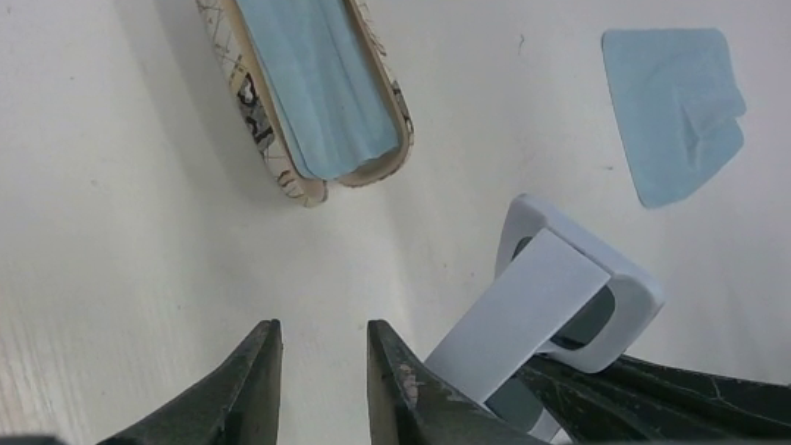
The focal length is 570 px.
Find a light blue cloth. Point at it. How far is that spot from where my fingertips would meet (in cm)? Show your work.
Where the fingertips would meet: pixel (321, 332), depth ≈ 14.9 cm
Light blue cloth: pixel (678, 102), depth ≈ 44.6 cm
Forward = object depth - fingertip depth = 44.6 - 14.9 = 29.7 cm
Right of the fingertips ≈ 27.7 cm
Down from the fingertips ≈ -14.2 cm
Straight-line distance = sqrt(forward^2 + right^2 + down^2) = sqrt(29.7^2 + 27.7^2 + (-14.2)^2) = 43.0 cm
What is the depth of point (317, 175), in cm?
33.4
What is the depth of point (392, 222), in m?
0.357
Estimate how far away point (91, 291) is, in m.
0.297
